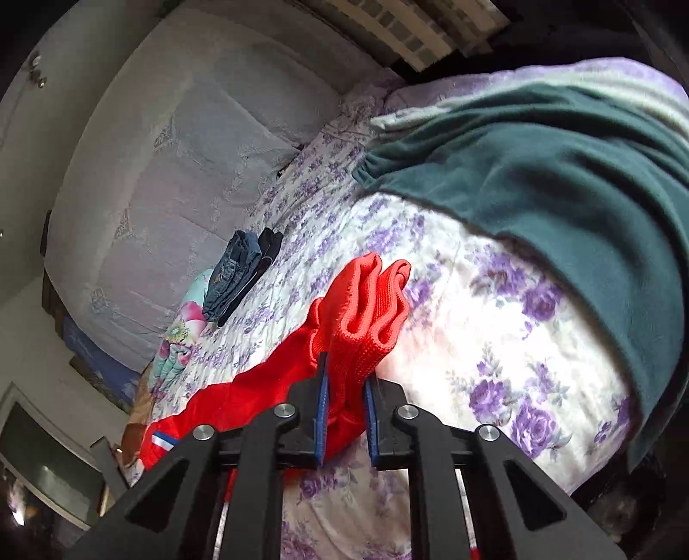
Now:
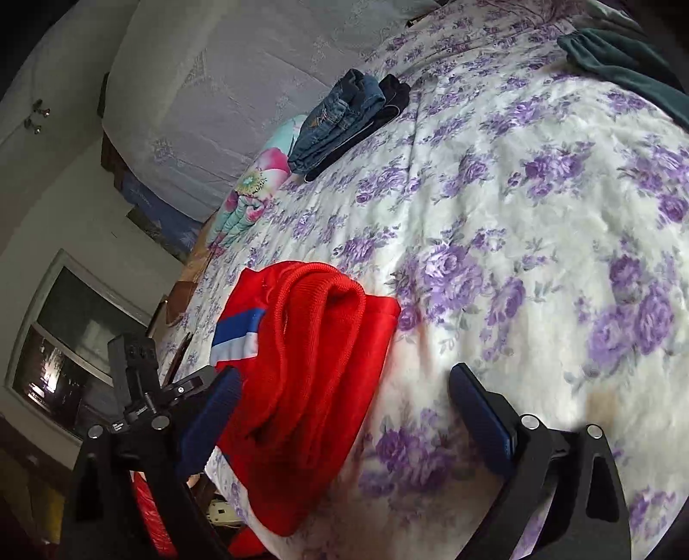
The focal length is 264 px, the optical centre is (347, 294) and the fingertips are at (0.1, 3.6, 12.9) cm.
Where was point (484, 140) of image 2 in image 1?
[302, 275]
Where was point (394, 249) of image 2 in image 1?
[259, 352]
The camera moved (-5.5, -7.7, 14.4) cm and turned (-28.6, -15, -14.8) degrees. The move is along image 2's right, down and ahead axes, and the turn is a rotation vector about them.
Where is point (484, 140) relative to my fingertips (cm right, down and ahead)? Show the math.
Match in image 1: (302, 275)
Lens distortion: too large to triangulate
Depth by eye ~ 17.4 cm
Right of the camera ~ 11.7 cm
Down from the camera ~ -13.0 cm
Offset = (right, down, depth) - fingertips = (11.7, -13.0, 17.4) - (0.1, 3.6, 12.9) = (11.6, -16.6, 4.5) cm
Between the fingers? no
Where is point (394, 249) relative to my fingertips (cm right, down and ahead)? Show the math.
Match in image 1: (259, 352)
Lens distortion: too large to triangulate
Depth by eye ~ 18.8 cm
Right of the camera = (x - centre x) * depth / focal length = (394 - 347) * 18.8 / 264 = 3.3 cm
Down from the camera = (y - centre y) * depth / focal length = (249 - 294) * 18.8 / 264 = -3.2 cm
Offset = (right, down, depth) - fingertips = (3.3, -3.2, 18.8) - (0.1, 3.6, 12.9) = (3.2, -6.8, 5.9) cm
Between the fingers? no
